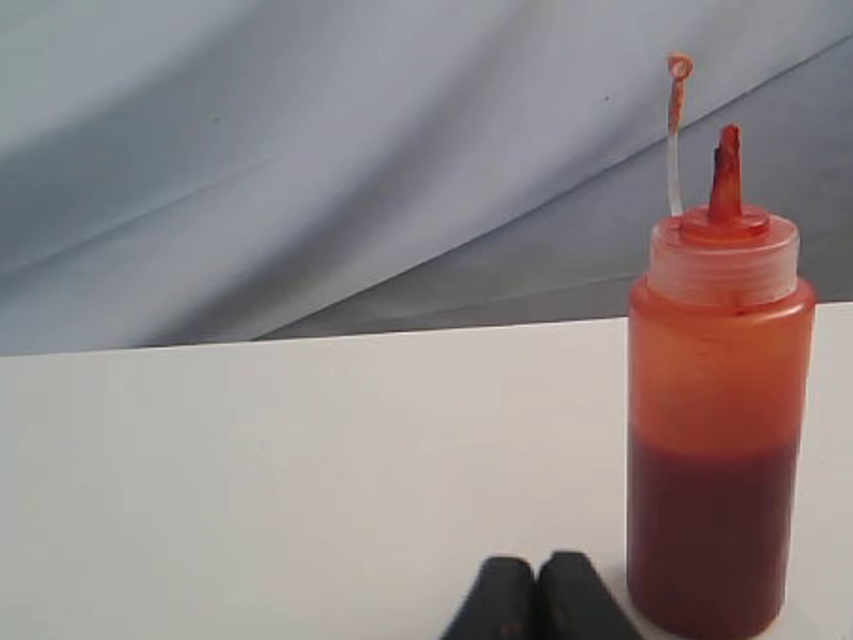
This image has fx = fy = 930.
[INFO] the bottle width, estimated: 6.5 cm
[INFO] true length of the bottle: 20.3 cm
